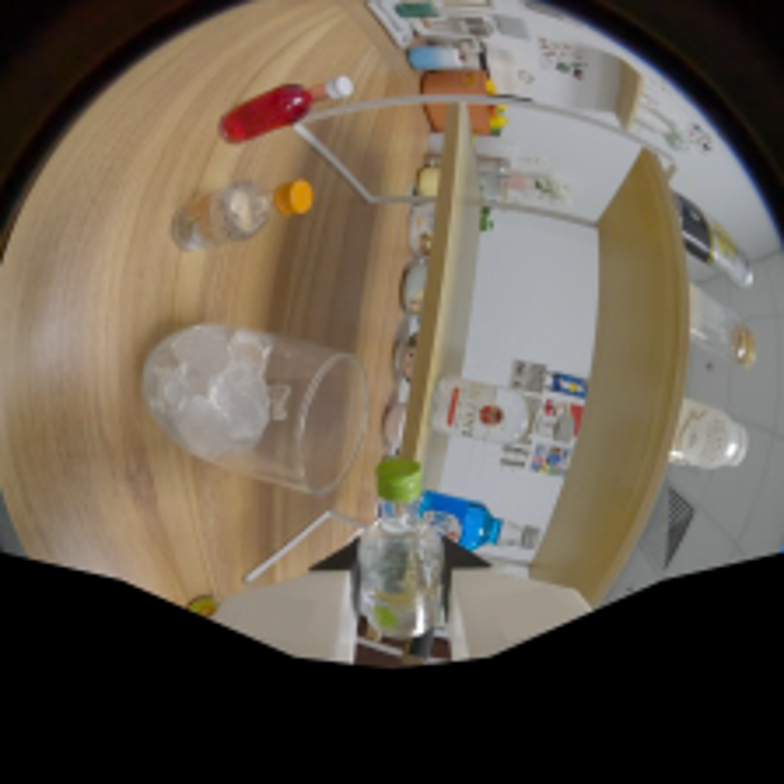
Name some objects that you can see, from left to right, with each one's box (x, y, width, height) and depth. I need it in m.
glass jar: [144, 326, 224, 168], 0.102 m
clear bottle with orange cap: [172, 178, 140, 74], 0.120 m
wooden shelf: [399, 105, 81, 381], 0.174 m
glass jar: [399, 259, 28, 56], 0.571 m
blue bottle: [420, 490, 84, 60], 0.195 m
clear bottle with white label: [430, 378, 98, 66], 0.186 m

